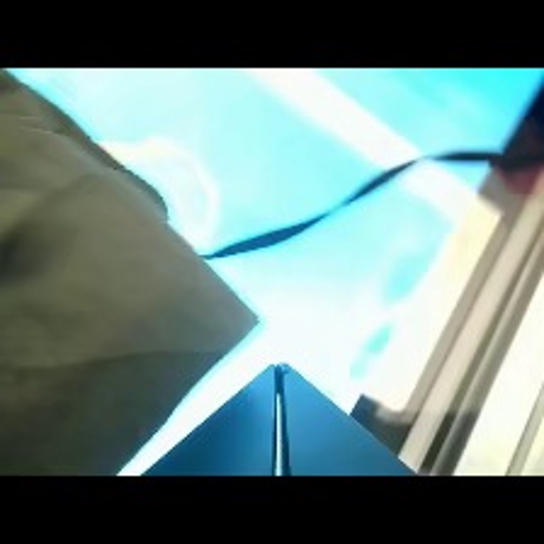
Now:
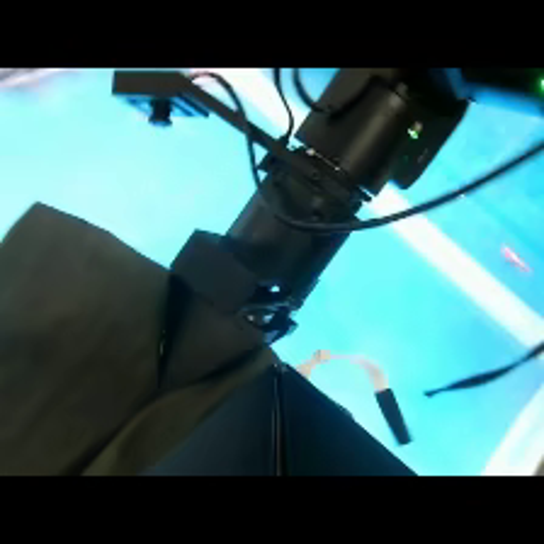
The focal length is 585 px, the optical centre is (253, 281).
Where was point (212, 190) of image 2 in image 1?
out of view
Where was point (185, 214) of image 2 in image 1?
out of view
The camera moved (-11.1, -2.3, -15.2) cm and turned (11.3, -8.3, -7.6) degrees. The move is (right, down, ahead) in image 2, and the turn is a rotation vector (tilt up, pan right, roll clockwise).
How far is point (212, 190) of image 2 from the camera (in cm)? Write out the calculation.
Same point in image 1: out of view, so can't triangulate
Depth by eye ≈ 45.2 cm
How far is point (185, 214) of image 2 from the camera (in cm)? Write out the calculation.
Same point in image 1: out of view, so can't triangulate
Depth by eye ≈ 43.7 cm
